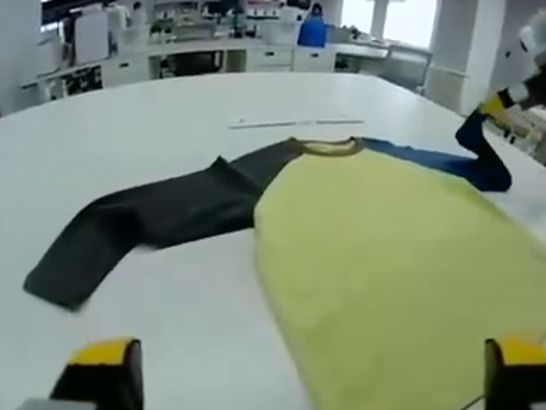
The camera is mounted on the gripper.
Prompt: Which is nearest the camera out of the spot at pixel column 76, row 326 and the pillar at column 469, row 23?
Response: Pretty sure it's the spot at pixel column 76, row 326.

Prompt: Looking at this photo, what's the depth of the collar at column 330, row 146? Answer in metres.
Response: About 0.492 metres from the camera.

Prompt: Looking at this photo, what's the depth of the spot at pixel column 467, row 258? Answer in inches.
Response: Around 10.9 inches.

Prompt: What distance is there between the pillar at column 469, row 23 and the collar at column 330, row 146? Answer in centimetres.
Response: Roughly 448.2 centimetres in a straight line.

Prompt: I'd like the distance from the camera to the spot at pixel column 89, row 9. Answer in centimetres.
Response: I'd say 162.3 centimetres.

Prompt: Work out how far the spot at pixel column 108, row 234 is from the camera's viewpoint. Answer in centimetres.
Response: Its depth is about 29.3 centimetres.

